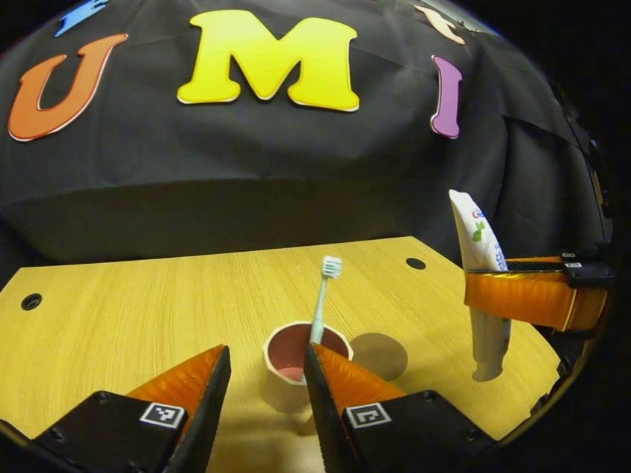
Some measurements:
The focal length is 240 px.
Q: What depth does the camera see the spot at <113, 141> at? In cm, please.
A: 27 centimetres
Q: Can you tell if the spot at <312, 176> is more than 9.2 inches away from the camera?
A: Yes
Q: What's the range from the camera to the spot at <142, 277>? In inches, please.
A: 14 inches
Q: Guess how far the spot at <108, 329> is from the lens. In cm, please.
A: 22 centimetres
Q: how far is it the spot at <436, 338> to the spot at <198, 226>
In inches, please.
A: 20 inches
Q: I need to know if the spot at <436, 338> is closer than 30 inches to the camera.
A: Yes
